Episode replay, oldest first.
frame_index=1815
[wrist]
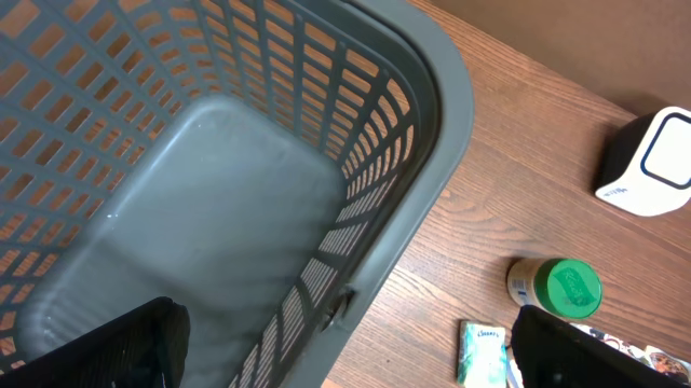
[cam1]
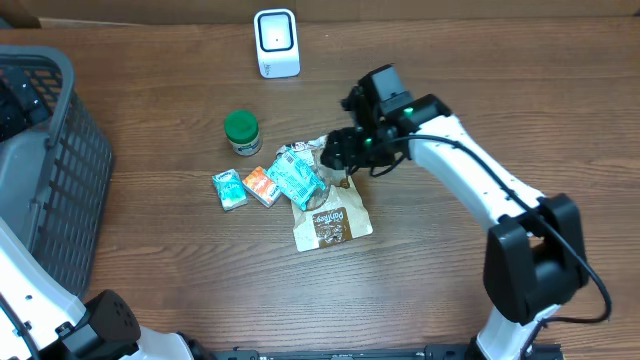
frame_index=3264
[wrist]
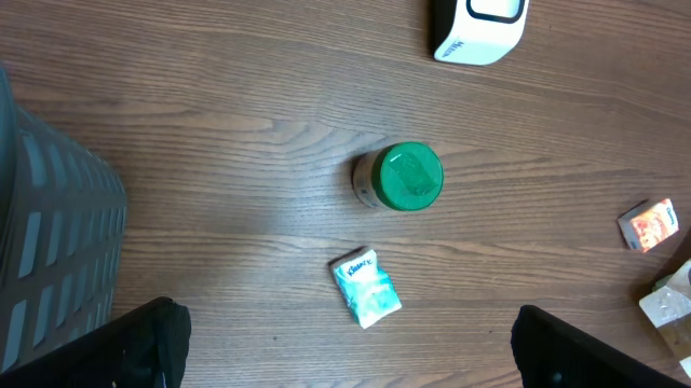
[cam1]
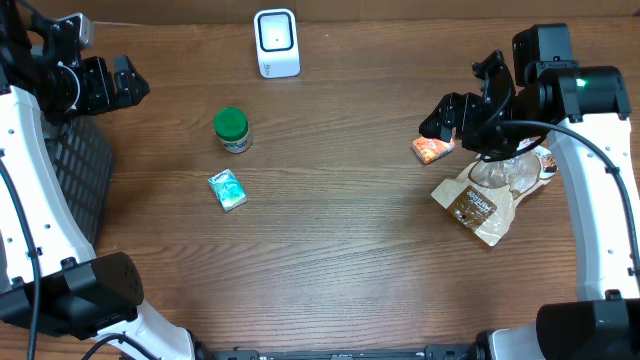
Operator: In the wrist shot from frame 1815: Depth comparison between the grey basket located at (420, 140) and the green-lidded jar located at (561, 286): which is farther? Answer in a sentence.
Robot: Of the grey basket located at (420, 140) and the green-lidded jar located at (561, 286), the more remote from the camera is the green-lidded jar.
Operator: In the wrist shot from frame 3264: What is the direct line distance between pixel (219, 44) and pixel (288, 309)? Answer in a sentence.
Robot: The direct distance between pixel (219, 44) and pixel (288, 309) works out to 28.8 cm.
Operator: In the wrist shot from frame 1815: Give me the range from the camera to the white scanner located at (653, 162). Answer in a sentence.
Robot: Looking through the camera, the white scanner located at (653, 162) is about 43.9 cm away.
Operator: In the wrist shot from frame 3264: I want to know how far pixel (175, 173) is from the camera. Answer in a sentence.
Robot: In camera coordinates, pixel (175, 173) has a depth of 34.8 cm.
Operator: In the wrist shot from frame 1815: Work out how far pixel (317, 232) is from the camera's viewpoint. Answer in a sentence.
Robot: Pixel (317, 232) appears at a camera distance of 42.2 cm.
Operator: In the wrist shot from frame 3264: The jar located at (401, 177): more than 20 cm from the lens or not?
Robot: Yes
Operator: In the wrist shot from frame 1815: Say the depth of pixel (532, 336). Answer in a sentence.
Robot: The camera is separated from pixel (532, 336) by 8.7 cm.
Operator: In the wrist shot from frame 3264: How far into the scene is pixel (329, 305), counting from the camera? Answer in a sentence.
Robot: Along the camera's viewing axis, pixel (329, 305) is 39.1 cm out.
